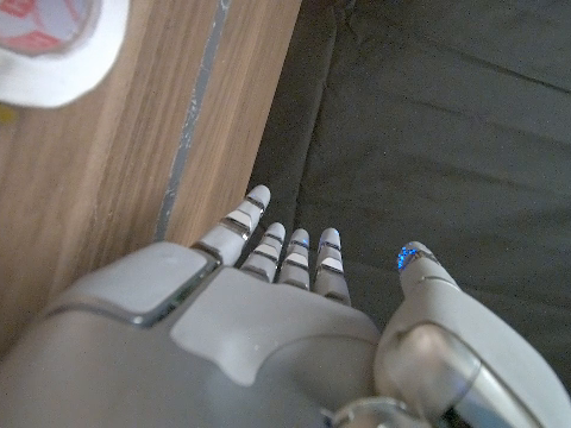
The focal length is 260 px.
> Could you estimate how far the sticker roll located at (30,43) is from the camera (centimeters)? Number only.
8.0
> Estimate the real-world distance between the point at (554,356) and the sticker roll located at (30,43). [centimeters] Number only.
78.7
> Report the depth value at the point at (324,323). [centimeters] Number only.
6.6
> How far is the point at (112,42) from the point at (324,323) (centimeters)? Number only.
10.7
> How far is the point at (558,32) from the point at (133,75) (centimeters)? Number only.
66.9
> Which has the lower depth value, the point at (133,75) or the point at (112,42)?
point at (112,42)
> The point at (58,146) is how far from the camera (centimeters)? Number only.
12.3
